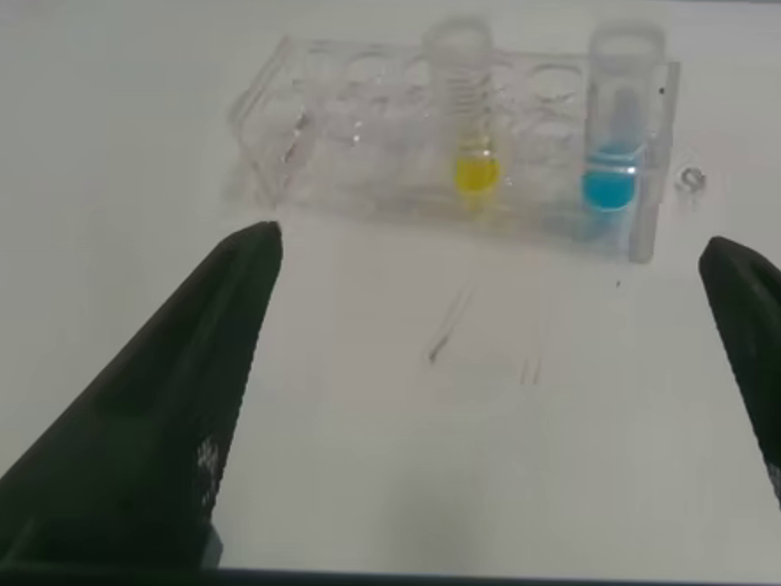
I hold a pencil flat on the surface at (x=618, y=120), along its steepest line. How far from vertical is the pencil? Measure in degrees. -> 2
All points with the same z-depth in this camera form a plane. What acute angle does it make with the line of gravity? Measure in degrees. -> 56
